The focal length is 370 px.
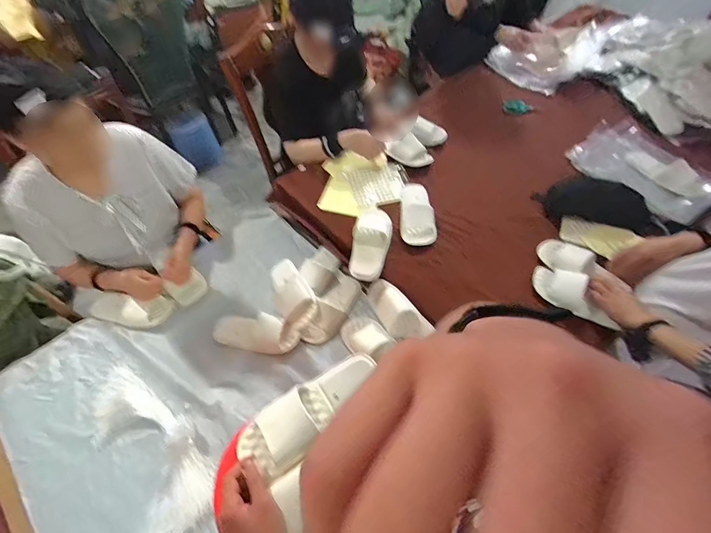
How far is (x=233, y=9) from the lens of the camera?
2053mm

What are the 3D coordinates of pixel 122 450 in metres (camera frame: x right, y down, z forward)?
(-0.530, 0.420, 0.845)

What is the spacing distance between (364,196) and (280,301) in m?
0.412

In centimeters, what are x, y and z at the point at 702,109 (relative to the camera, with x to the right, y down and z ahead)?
(116.9, -53.0, 125.0)

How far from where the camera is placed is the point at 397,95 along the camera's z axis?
194.1 cm

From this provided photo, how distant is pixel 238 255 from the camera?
1136 millimetres

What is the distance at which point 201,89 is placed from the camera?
2.158 m

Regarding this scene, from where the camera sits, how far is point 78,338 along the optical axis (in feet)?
3.254

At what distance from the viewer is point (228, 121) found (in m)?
2.356

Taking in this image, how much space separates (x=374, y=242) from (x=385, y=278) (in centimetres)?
10.6

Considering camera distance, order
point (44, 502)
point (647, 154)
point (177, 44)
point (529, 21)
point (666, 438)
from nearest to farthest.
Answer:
point (666, 438)
point (44, 502)
point (647, 154)
point (529, 21)
point (177, 44)

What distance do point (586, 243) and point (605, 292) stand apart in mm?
181

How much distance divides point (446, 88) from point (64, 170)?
1166 mm

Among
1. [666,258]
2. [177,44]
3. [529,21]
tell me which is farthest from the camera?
[177,44]

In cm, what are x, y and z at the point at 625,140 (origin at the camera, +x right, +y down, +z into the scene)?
(87.1, -40.7, 119.5)

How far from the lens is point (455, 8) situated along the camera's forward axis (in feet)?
5.208

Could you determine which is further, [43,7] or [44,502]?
[43,7]

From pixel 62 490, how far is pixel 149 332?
1.236 feet

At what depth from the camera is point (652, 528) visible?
0.212ft

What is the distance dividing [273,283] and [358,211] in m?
0.329

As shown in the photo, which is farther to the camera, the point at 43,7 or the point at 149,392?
the point at 43,7

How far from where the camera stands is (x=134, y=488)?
0.806 metres

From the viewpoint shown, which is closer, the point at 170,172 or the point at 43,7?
the point at 170,172
